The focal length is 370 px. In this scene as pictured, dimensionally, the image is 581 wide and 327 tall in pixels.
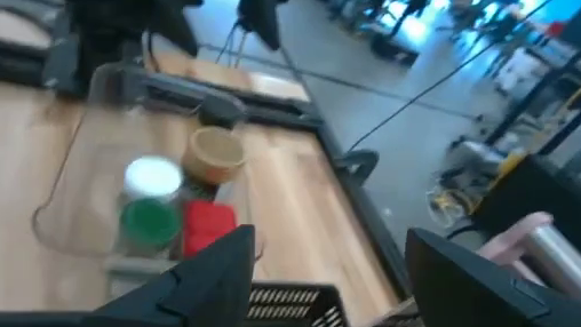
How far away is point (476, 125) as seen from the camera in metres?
3.957

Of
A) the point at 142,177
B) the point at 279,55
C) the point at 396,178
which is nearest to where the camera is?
the point at 142,177

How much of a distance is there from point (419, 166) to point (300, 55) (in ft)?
4.911

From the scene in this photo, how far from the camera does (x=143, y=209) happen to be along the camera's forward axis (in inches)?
11.39

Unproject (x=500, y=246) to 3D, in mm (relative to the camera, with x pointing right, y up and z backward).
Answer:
(156, -61, -266)

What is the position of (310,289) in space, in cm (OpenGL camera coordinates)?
(2.1, -12.9, -37.5)

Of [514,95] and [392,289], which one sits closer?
[392,289]

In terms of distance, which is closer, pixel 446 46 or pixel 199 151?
pixel 199 151

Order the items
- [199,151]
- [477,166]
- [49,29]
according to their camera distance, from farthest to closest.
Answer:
[477,166]
[49,29]
[199,151]

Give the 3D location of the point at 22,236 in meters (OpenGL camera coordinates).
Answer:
(-0.248, -0.068, -0.348)

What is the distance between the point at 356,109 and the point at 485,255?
2825 mm

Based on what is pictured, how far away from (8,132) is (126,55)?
17.4cm

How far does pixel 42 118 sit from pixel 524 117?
3.769m

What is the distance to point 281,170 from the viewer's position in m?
0.583

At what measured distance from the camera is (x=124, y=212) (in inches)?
11.25

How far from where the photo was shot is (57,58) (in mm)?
518

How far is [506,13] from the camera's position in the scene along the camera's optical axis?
4418 millimetres

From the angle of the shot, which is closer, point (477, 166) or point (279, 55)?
point (477, 166)

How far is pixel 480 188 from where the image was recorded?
109.64 inches

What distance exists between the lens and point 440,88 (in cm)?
443.4

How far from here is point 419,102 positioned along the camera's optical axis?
3747 mm

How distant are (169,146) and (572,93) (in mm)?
3364

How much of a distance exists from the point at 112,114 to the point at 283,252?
0.300m
